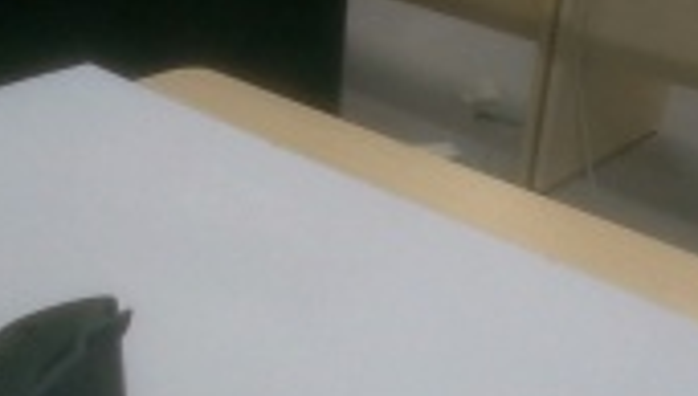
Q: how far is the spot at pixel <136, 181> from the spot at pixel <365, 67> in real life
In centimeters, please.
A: Looks like 220.2 centimeters.
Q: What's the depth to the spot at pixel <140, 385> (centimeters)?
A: Close to 35.4 centimeters.
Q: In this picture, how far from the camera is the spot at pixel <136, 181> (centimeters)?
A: Roughly 51.3 centimeters from the viewpoint.
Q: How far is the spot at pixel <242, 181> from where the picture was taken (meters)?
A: 0.518 meters.
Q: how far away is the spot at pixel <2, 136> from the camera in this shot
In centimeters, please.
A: 55.9 centimeters, roughly.
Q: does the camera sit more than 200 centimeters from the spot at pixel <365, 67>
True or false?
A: True.
